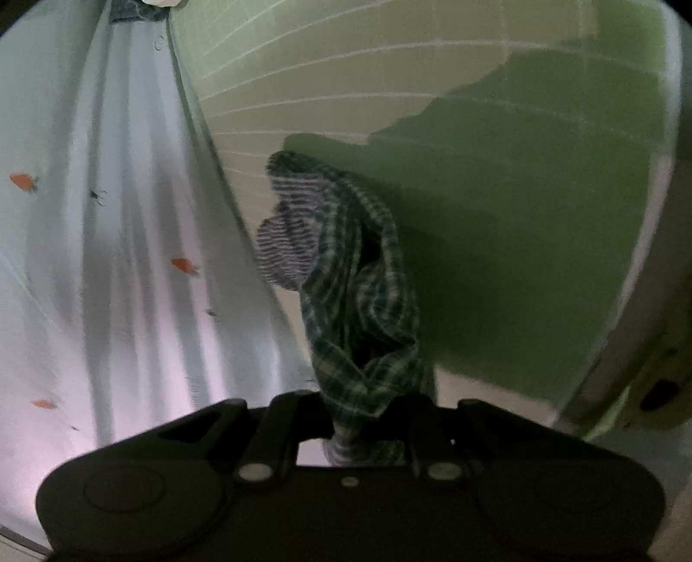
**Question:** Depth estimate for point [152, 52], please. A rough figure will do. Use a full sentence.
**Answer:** Point [152, 52] appears at a camera distance of 37 centimetres.

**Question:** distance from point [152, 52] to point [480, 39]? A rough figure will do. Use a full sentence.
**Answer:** The 3D distance between point [152, 52] and point [480, 39] comes to 57 centimetres.

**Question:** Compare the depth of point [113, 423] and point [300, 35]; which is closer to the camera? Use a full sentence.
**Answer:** Checking point [113, 423] against point [300, 35], the one with less depth is point [300, 35].

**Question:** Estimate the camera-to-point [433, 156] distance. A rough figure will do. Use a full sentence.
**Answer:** The estimated depth of point [433, 156] from the camera is 19 centimetres.

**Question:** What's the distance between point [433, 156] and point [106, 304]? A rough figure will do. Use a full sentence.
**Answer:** Taking depth into account, point [433, 156] and point [106, 304] are 63 centimetres apart.

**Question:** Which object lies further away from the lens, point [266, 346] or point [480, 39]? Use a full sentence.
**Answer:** Between point [266, 346] and point [480, 39], the one lying at greater depth is point [266, 346].

